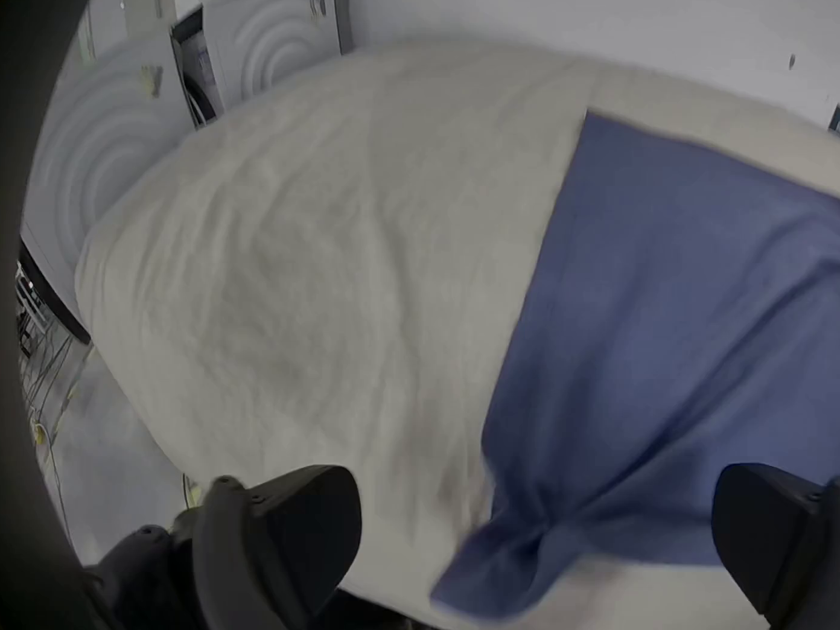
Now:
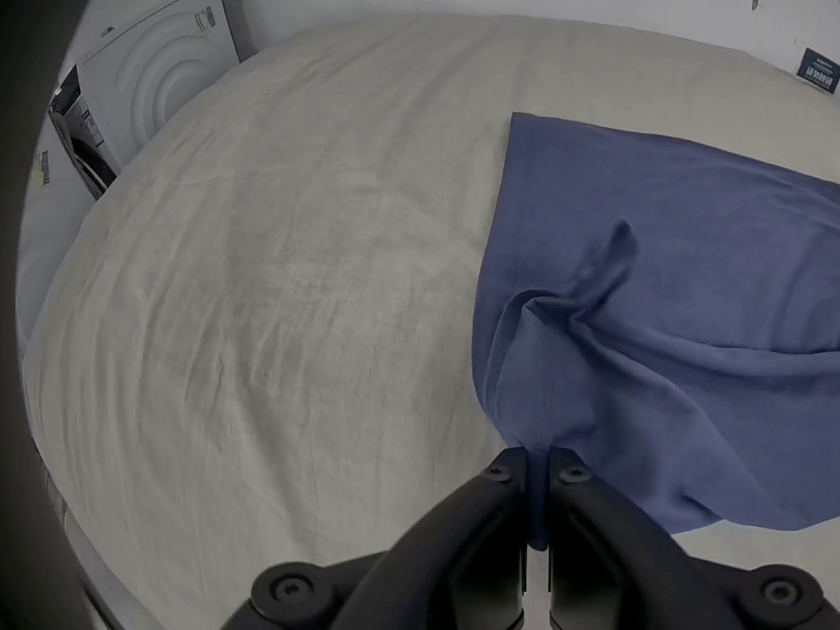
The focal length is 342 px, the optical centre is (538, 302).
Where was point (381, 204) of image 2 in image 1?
[494, 143]
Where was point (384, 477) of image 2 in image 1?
[483, 267]
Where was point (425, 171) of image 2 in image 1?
[525, 132]
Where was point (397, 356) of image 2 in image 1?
[503, 211]
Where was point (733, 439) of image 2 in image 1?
[727, 294]
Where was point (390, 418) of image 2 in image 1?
[494, 238]
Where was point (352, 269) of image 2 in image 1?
[473, 170]
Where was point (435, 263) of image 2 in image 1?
[533, 174]
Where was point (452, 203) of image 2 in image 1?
[545, 150]
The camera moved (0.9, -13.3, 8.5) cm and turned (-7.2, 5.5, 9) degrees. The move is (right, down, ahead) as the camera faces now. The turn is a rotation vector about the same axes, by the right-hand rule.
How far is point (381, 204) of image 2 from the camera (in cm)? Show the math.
Match in image 1: (494, 143)
Lens distortion: too large to triangulate
Depth by eye ≈ 23.7 cm
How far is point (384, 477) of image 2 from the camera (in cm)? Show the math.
Match in image 1: (483, 267)
Lens distortion: too large to triangulate
Depth by eye ≈ 14.5 cm
